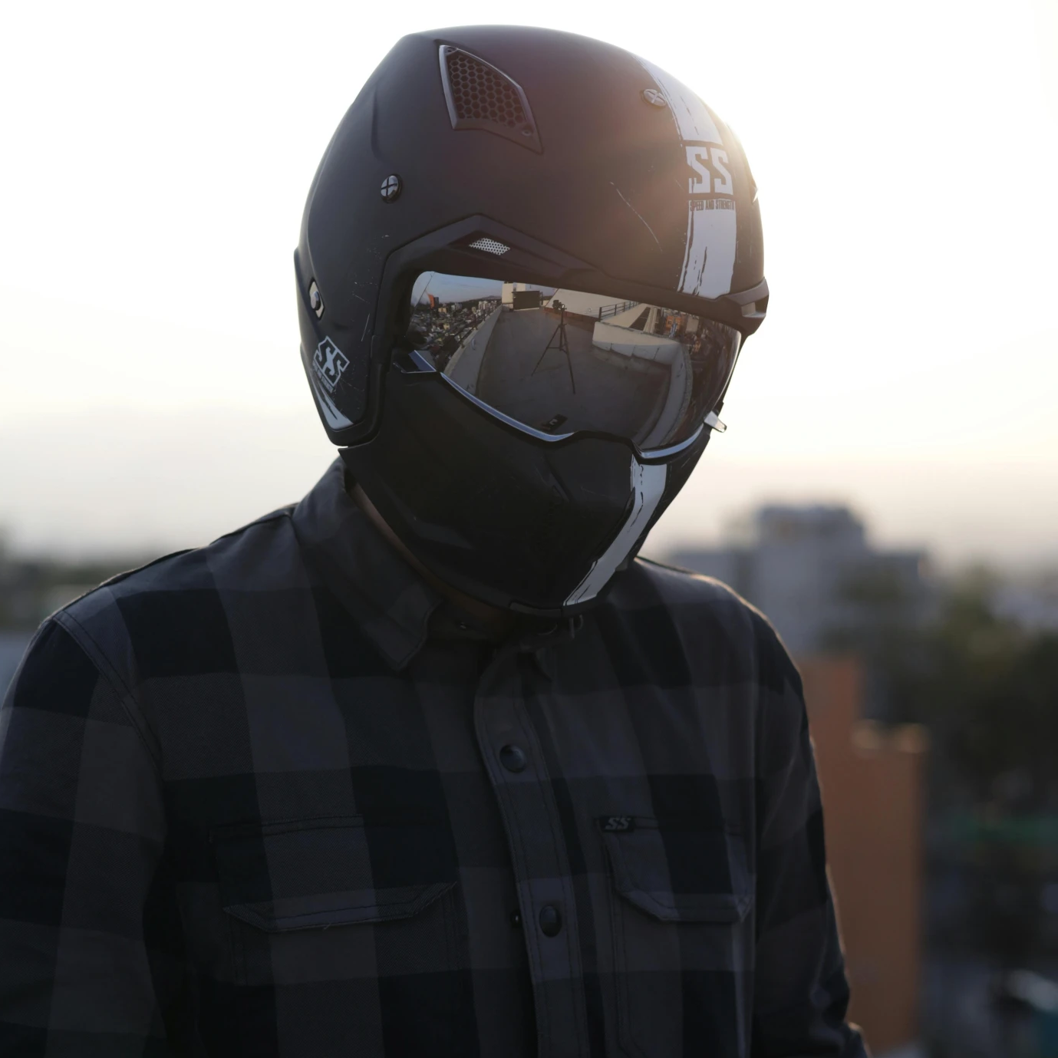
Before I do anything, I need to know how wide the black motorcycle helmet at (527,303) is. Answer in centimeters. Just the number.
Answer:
26.1
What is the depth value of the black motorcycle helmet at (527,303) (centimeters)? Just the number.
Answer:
116.3
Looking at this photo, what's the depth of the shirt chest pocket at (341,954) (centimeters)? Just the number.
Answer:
107.4
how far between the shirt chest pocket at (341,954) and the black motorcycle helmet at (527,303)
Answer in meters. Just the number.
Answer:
0.366
